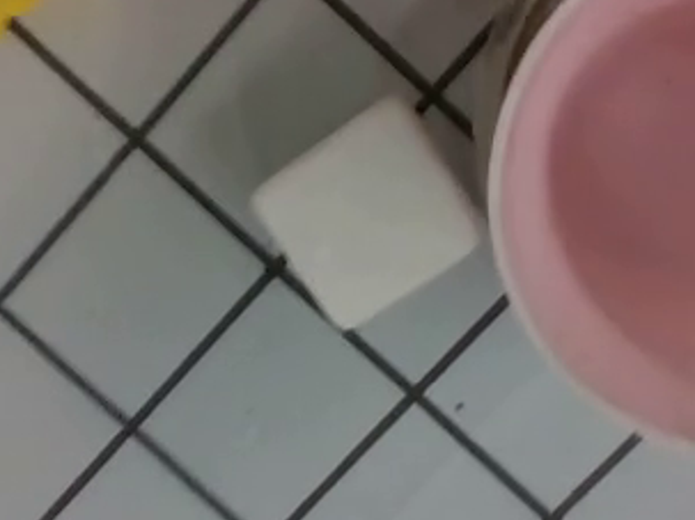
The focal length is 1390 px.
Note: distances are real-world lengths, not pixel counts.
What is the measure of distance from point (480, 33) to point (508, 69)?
0.063ft

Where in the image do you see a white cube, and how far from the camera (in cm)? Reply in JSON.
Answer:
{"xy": [365, 209], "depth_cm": 26.5}

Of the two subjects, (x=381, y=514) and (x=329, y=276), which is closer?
(x=329, y=276)

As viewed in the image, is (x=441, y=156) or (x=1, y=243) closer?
(x=441, y=156)

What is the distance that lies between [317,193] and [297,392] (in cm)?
5.3

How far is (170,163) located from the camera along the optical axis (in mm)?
298

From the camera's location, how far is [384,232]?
26.5 cm

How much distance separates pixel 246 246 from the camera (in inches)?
11.67

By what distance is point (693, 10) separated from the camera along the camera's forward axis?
27.9 cm

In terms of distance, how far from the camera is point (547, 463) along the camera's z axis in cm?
29.4

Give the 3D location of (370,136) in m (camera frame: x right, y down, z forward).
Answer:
(0.004, -0.023, 0.264)

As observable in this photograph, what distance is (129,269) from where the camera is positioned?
30.1 centimetres

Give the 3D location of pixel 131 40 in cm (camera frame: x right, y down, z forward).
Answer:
(-4.5, -4.6, 29.7)

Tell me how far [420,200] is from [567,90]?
44mm

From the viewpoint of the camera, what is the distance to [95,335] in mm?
303

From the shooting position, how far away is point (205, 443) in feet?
0.992

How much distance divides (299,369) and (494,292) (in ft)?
0.147
